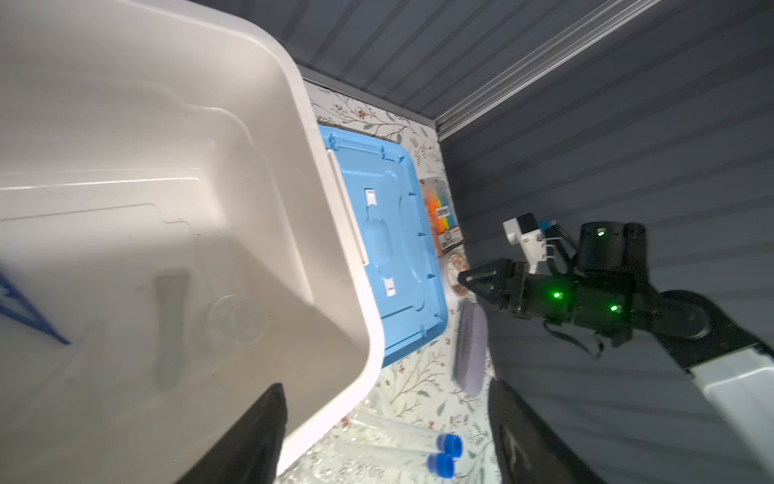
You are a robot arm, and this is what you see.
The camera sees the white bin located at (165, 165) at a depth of 0.252 m.
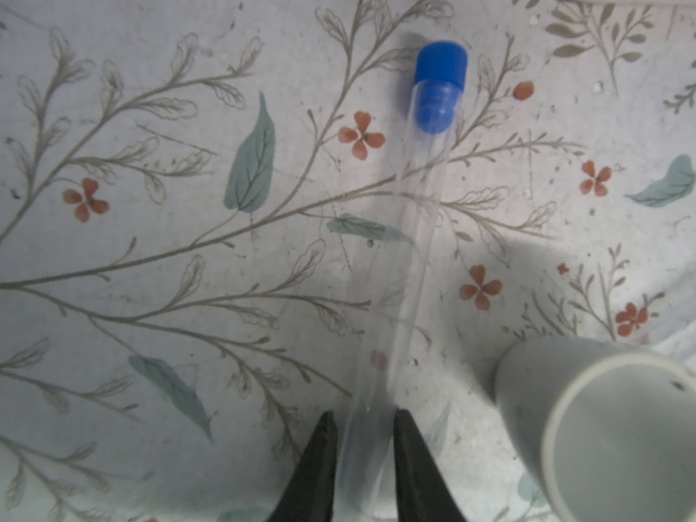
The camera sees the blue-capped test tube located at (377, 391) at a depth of 0.096 m.
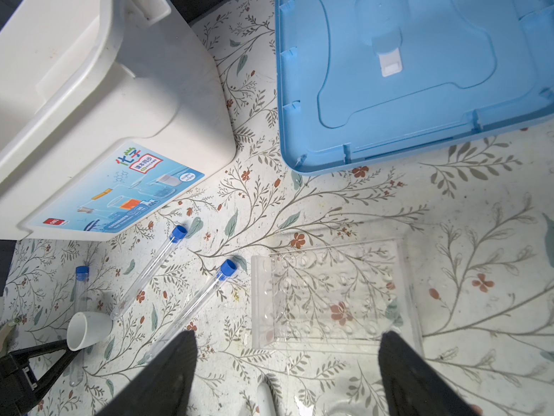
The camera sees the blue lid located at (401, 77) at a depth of 0.233 m.
